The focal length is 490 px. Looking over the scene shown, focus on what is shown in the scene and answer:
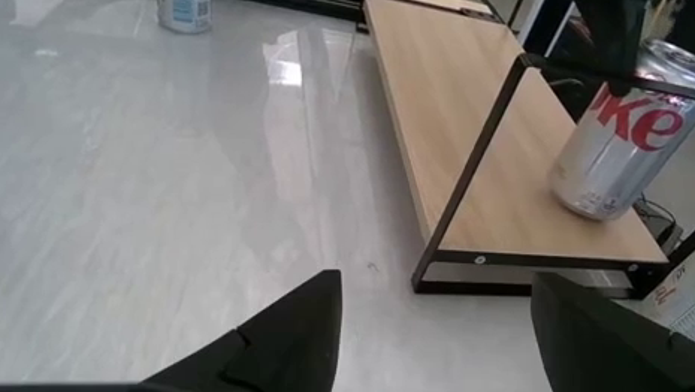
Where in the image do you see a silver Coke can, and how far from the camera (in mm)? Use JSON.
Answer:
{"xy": [615, 147], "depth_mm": 315}

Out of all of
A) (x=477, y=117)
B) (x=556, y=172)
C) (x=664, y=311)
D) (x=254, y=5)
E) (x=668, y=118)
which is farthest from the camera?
(x=254, y=5)

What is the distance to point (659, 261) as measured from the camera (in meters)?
0.348

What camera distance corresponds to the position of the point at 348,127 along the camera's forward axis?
46.9cm

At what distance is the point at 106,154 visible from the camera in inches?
14.77

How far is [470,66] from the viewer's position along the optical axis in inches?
20.59

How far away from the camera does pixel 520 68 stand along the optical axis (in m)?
0.224

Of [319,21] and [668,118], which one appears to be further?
[319,21]

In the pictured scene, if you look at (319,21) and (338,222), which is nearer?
(338,222)

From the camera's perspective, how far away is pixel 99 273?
0.988 ft

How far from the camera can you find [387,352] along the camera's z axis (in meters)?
0.300

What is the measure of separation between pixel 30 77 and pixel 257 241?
9.72 inches

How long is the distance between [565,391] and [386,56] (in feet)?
1.457

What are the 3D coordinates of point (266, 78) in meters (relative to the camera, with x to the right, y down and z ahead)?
(-0.080, -0.118, 0.499)

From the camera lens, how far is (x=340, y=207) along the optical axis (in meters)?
0.387

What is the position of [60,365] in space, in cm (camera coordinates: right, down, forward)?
(-14.6, 8.7, 25.8)

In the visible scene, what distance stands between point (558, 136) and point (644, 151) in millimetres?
151
